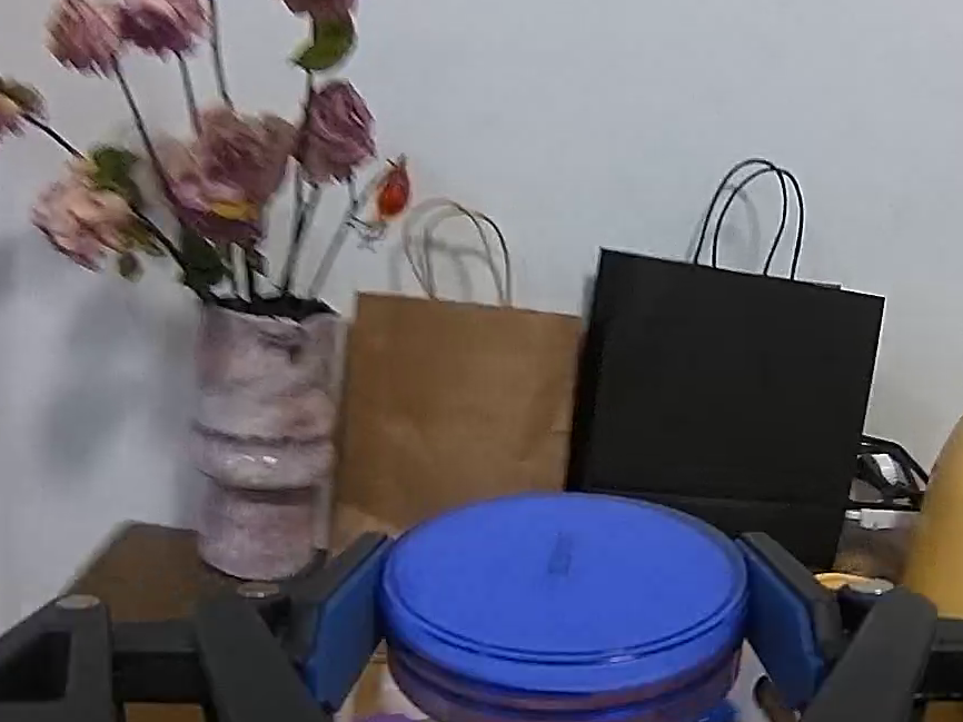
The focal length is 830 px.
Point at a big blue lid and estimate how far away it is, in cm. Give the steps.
Pixel: (532, 591)
Edge pixels: (383, 579), (744, 607)
Span in the image = sqrt((744 - 383)^2 + (607 - 579)^2) = 362 px
True span ≈ 5.8 cm
Distance from the camera = focal length * true span / span in the image = 830 * 5.8 / 362 = 13.3 cm
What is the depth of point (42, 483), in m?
0.745
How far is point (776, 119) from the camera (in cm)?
77.9
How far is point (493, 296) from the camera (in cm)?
77.5
